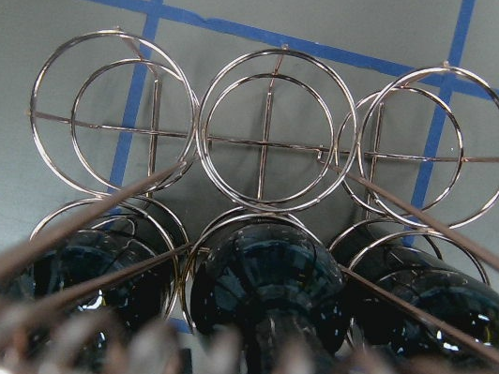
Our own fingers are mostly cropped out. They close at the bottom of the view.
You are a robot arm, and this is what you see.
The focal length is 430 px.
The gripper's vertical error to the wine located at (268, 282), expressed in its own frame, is 3 cm up.
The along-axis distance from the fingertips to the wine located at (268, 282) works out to 1 cm.
